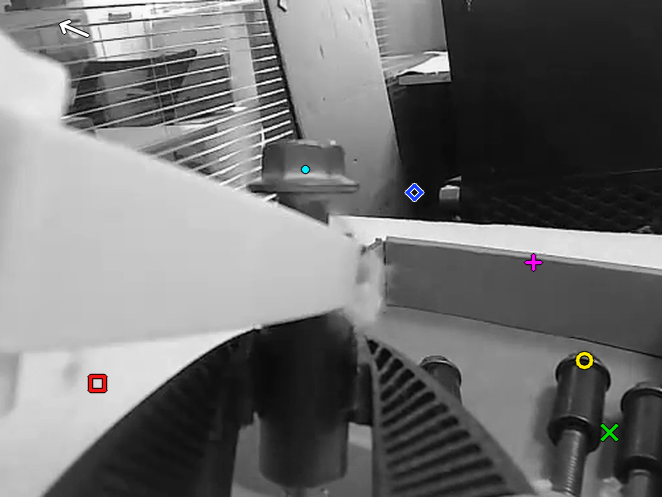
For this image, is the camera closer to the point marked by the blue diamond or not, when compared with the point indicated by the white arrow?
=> nope
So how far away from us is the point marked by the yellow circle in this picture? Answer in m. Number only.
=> 0.237
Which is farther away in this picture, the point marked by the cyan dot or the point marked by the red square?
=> point marked by the red square
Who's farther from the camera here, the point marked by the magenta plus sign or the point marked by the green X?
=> point marked by the magenta plus sign
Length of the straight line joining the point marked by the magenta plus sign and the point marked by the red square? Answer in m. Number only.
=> 0.236
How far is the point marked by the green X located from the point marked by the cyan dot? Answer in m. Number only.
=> 0.175
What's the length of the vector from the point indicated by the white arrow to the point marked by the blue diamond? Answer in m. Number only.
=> 0.830
